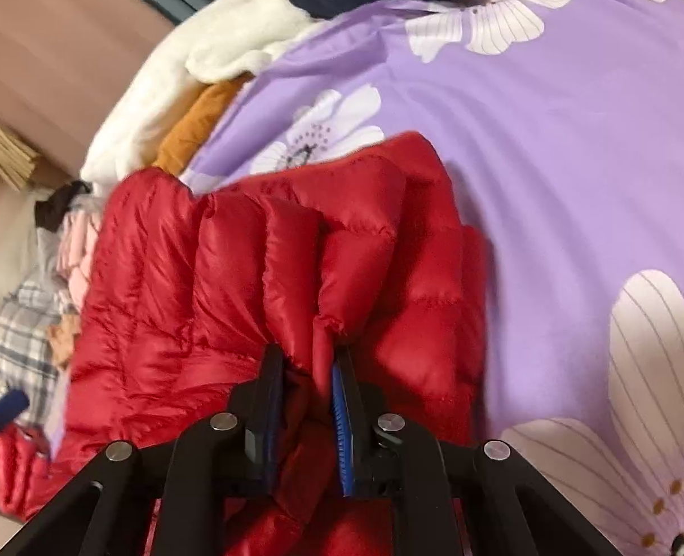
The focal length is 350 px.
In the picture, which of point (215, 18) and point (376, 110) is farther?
point (215, 18)

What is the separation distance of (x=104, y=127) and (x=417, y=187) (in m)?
0.69

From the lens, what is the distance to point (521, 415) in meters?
0.13

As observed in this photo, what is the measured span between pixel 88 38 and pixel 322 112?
126.0cm

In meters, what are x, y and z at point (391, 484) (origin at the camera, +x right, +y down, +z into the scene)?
(0.012, 0.046, 0.068)

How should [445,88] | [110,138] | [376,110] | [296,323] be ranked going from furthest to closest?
[110,138] → [376,110] → [445,88] → [296,323]

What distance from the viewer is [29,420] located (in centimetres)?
62.8

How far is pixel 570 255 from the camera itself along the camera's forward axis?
0.14 metres

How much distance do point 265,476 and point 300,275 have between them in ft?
0.23

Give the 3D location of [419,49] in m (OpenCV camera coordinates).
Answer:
(0.096, -0.263, 0.337)

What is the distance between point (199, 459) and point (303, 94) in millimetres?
473

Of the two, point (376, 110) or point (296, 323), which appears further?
point (376, 110)

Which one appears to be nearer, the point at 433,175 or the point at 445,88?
the point at 433,175

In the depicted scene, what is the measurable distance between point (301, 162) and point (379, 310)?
29.6 cm

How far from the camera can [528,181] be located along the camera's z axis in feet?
0.59

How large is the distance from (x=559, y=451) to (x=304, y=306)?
11.6 cm

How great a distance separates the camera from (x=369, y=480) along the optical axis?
6.8 centimetres

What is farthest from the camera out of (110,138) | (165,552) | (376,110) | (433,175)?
(110,138)

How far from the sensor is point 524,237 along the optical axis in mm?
167

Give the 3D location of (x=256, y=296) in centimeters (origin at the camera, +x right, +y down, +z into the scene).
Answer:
(-3.0, 0.6, 11.9)

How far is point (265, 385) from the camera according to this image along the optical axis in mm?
91

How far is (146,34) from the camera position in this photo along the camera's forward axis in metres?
0.92

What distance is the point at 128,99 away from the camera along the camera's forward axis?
0.52 m
